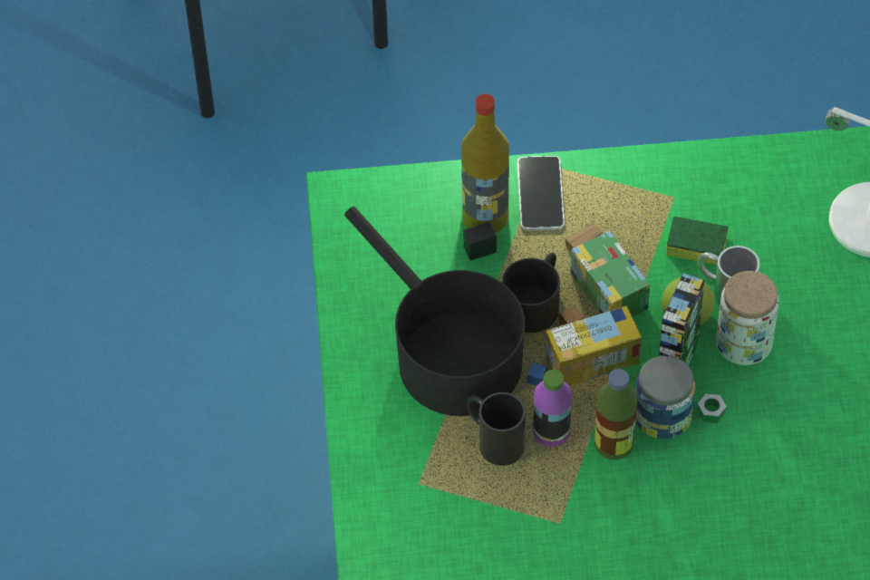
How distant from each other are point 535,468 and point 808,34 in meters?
1.594

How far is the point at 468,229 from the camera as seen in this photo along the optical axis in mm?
4341

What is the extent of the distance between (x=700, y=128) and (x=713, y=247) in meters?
0.974

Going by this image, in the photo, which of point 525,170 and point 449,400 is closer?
point 449,400

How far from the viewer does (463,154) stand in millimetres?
4250

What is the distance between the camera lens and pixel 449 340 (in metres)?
4.271

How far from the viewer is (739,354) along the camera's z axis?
13.822ft

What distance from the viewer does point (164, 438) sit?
4.889m

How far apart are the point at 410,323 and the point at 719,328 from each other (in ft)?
1.587

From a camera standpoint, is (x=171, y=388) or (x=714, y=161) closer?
(x=714, y=161)

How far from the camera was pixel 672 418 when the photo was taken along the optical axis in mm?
4113

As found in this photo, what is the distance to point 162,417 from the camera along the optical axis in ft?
16.124

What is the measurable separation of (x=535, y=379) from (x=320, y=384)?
0.824m

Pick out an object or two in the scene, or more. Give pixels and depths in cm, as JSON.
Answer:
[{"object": "jar", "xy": [747, 318], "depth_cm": 413.4}]

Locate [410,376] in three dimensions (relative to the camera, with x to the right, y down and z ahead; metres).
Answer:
(-0.037, 0.133, 4.166)

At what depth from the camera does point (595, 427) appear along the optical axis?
13.517ft

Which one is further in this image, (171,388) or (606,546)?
(171,388)

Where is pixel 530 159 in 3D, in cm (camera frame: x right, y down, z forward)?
(15.8, -21.5, 446.6)
